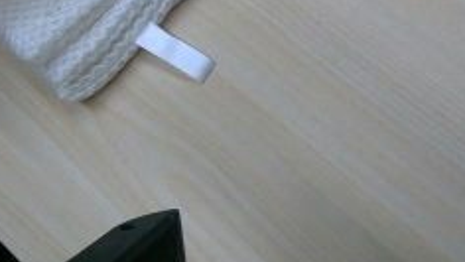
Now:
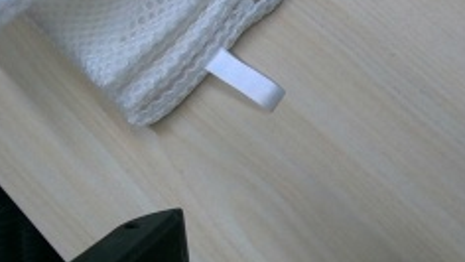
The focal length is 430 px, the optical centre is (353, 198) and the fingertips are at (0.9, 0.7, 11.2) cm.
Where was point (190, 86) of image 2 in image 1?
[121, 61]
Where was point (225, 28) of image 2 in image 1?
[153, 2]
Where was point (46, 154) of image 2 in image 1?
out of view
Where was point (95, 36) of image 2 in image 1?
[19, 11]
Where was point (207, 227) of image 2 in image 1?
[144, 199]
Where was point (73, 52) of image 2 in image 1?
out of view
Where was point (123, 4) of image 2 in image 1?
out of view
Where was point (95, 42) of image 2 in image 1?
[19, 17]
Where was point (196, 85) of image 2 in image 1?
[127, 60]
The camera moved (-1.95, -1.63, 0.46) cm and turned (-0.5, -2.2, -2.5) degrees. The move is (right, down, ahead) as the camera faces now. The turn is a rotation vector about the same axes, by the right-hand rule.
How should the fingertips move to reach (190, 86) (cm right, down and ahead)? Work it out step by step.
Match in image 1: (121, 61)
Lens distortion: small
Corrected for the turn = (121, 61) rotated by (0.5, 2.2, 2.5) degrees = (147, 50)
Parallax in x = 147 - 190 = -43 px
Pixels from centre = 147 - 353 = -206 px
Depth = (focal length * move right - pixels from centre * move ahead) / parallax = (430 * (-1.95) - (-206) * 0.46) / (-43) = (-838.5 - (-94.76)) / (-43) = -743.74 / (-43) = 17.3 cm
Right of the camera = (x - centre x) * depth / focal length = (190 - 353) * 17.3 / 430 = -6.6 cm
Down from the camera = (y - centre y) * depth / focal length = (86 - 198) * 17.3 / 430 = -4.5 cm
Offset = (right, down, depth) - fingertips = (-6.6, -4.5, 17.3) - (0.9, 0.7, 11.2) = (-7.5, -5.2, 6.1) cm
If I closed now, would that point be between the fingertips? no
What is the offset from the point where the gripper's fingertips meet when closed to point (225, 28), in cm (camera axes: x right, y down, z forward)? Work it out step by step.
Match in image 1: (153, 2)
Lens distortion: small
Corrected for the turn = (153, 2) rotated by (0.5, 2.2, 2.5) degrees = (181, -7)
Parallax in x = 181 - 225 = -44 px
Pixels from centre = 181 - 353 = -172 px
Depth = (focal length * move right - pixels from centre * move ahead) / parallax = (430 * (-1.95) - (-172) * 0.46) / (-44) = (-838.5 - (-79.12)) / (-44) = -759.38 / (-44) = 17.3 cm
Right of the camera = (x - centre x) * depth / focal length = (225 - 353) * 17.3 / 430 = -5.1 cm
Down from the camera = (y - centre y) * depth / focal length = (28 - 198) * 17.3 / 430 = -6.8 cm
Offset = (right, down, depth) - fingertips = (-5.1, -6.8, 17.3) - (0.9, 0.7, 11.2) = (-6.0, -7.5, 6.1) cm
If I closed now, would that point be between the fingertips? no
